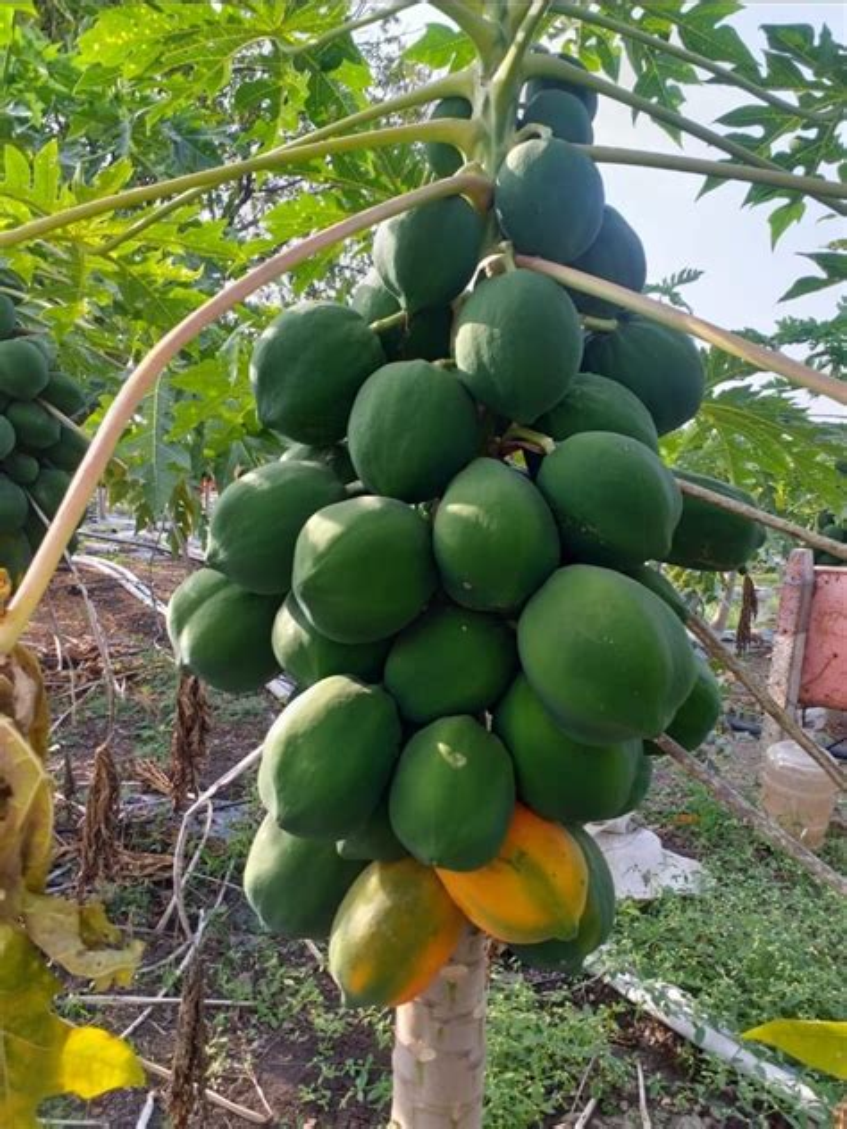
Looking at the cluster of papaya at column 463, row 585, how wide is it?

0.42 meters.

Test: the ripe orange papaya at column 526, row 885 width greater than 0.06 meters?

Yep.

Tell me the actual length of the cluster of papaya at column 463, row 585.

0.82 meters.

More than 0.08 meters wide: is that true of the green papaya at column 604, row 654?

Yep.

